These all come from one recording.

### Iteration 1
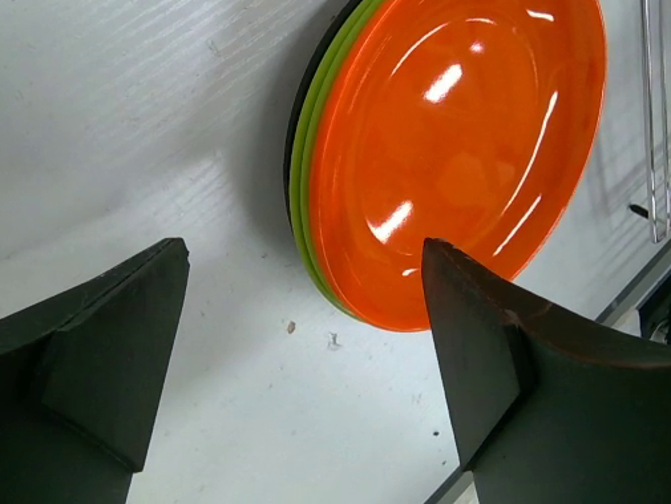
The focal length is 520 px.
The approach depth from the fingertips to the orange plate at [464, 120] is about 0.074 metres.

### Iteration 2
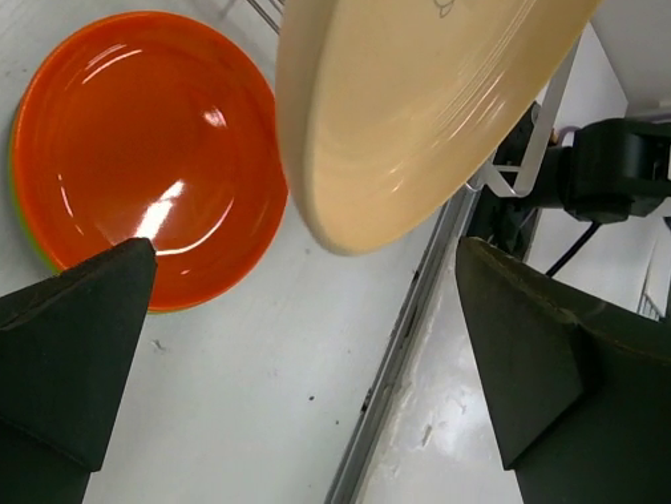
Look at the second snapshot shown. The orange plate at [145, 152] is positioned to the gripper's left.
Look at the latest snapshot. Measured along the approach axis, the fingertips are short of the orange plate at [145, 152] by 0.109 metres.
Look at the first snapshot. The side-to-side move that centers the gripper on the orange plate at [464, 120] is 0.064 metres to the right.
